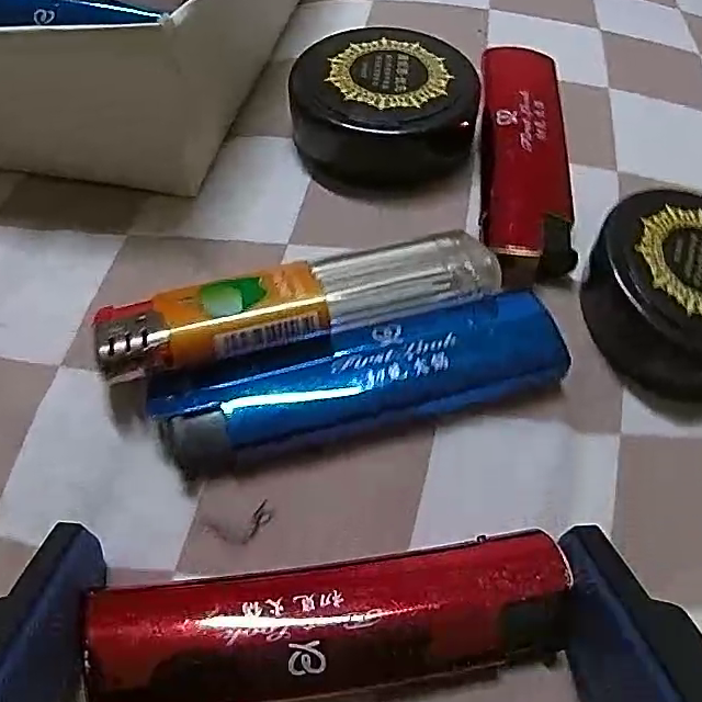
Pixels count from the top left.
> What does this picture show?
A gripper holds a red lighter over a checkered surface where more lighters and two round black containers lie.
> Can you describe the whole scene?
Several lighters and two round black containers with gold designs are spread on a brown and white checkered surface. A dark blue gripper in the foreground has a shiny red lighter between its jaws. A pale open box with something blue inside sits in the top left corner.
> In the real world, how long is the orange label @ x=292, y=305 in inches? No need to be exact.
1 in.
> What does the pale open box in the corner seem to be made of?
It looks like it is made of cardboard or stiff paper.
